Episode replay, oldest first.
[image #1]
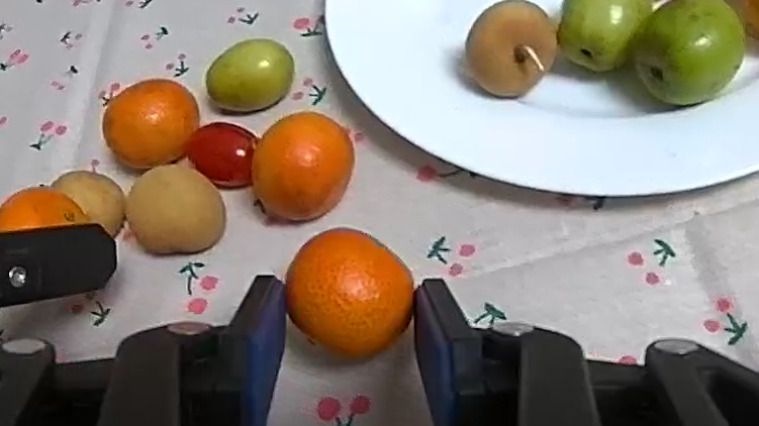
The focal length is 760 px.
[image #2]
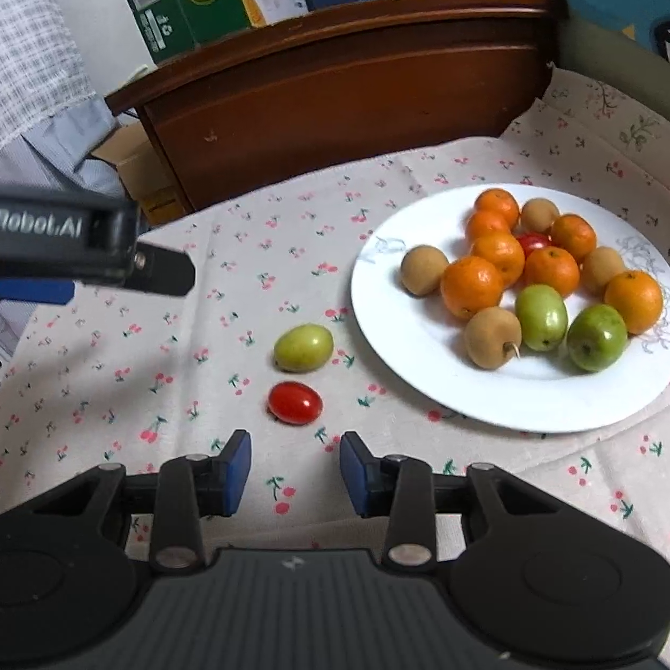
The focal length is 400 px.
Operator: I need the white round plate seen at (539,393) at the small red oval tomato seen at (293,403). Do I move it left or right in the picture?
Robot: left
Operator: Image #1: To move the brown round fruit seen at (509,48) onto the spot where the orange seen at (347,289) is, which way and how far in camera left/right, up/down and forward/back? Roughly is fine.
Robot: 5 cm to the left / 5 cm down / 7 cm back
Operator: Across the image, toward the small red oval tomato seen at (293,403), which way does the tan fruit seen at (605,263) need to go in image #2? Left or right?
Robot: left
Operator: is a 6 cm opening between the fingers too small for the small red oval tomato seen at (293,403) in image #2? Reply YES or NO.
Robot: NO
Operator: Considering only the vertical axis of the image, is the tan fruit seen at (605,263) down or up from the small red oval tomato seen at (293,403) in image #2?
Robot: up
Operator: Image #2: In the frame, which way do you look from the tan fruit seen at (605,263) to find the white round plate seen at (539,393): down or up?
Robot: down
